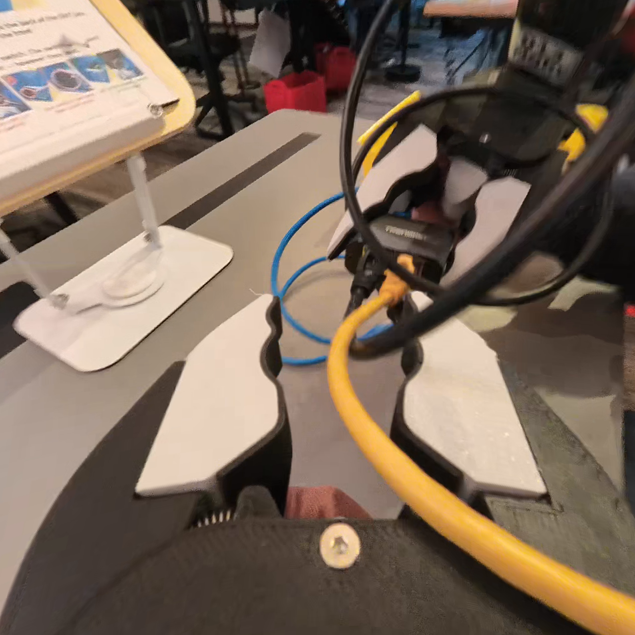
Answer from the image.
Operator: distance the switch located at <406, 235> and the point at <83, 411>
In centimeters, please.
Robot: About 33.7 centimetres, straight-line.
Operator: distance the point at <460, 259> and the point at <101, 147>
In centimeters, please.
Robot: About 32.5 centimetres, straight-line.
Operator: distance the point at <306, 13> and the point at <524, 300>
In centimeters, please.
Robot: About 357.1 centimetres, straight-line.
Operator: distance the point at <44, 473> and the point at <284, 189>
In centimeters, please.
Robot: About 48.2 centimetres, straight-line.
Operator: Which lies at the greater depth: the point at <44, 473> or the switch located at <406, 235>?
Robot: The point at <44, 473> sits farther back.
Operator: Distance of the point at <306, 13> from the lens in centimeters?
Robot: Its depth is about 271.8 centimetres.
